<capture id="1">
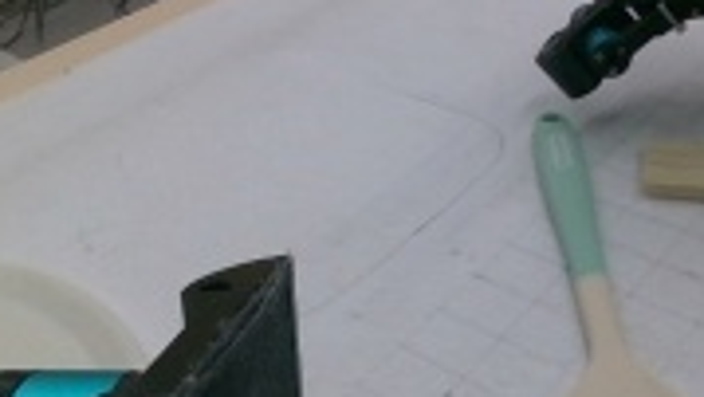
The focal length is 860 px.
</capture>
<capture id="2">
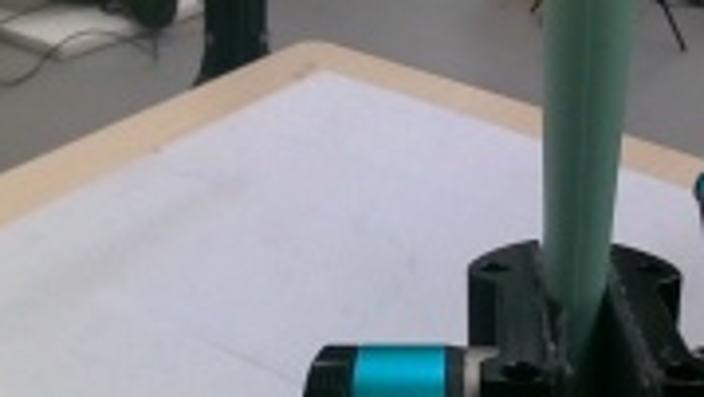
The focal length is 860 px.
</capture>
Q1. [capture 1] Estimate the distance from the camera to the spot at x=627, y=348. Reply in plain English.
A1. The distance between the lens and the spot at x=627, y=348 is 25 cm.

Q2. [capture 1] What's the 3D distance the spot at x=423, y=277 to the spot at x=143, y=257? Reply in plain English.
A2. The spot at x=143, y=257 lies at a distance from the spot at x=423, y=277 of about 10 cm.

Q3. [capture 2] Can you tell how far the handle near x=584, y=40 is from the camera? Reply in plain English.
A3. Along the camera's viewing axis, the handle near x=584, y=40 is 8 cm out.

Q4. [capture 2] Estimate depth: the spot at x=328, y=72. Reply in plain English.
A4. The range from the camera to the spot at x=328, y=72 is 73 cm.

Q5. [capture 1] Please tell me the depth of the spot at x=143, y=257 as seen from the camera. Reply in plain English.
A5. As far as I can tell, the spot at x=143, y=257 is 32 cm from the camera.

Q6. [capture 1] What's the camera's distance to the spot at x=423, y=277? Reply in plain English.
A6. The spot at x=423, y=277 sits 29 cm from the camera.

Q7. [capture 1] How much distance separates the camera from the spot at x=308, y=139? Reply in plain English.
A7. From where the picture was taken, the spot at x=308, y=139 is about 37 cm away.

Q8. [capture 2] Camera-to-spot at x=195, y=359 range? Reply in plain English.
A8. The z-distance from the camera to the spot at x=195, y=359 is 41 cm.

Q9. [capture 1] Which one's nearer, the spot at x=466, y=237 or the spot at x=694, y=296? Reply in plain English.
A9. Between the spot at x=694, y=296 and the spot at x=466, y=237, the nearer to the camera turns out to be the spot at x=694, y=296.

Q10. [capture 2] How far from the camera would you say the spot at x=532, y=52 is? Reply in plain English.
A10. The photo places the spot at x=532, y=52 at a depth of 273 cm.

